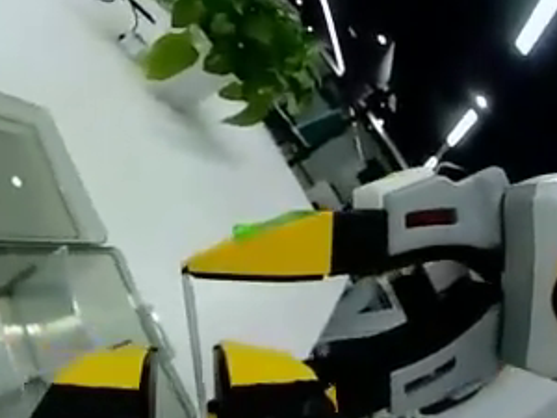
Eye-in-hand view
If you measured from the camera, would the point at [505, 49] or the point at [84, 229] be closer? the point at [84, 229]
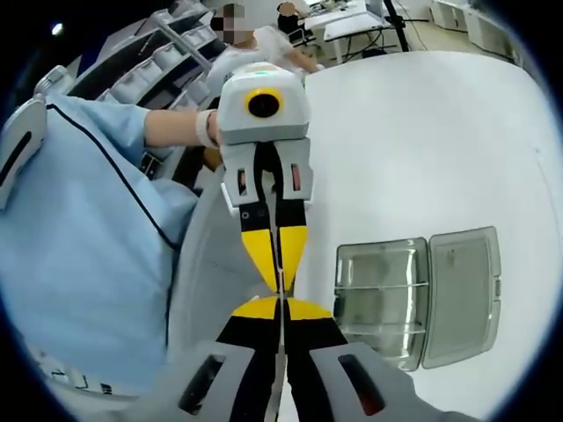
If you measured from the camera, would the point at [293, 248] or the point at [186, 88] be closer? the point at [293, 248]
